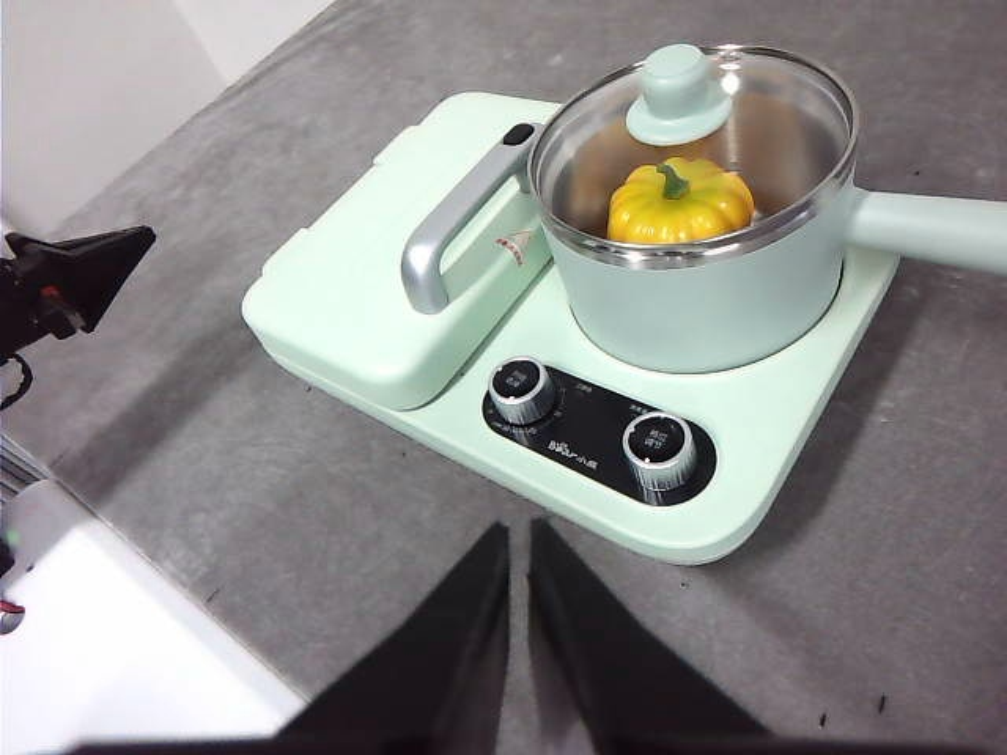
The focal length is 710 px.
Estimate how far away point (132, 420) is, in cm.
56.2
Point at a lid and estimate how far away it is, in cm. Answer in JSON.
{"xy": [693, 128], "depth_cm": 32.7}
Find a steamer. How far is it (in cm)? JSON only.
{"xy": [708, 290], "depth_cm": 32.4}
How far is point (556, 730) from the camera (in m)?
0.093
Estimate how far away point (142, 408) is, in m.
0.568
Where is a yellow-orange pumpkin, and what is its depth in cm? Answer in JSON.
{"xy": [680, 203], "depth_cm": 36.5}
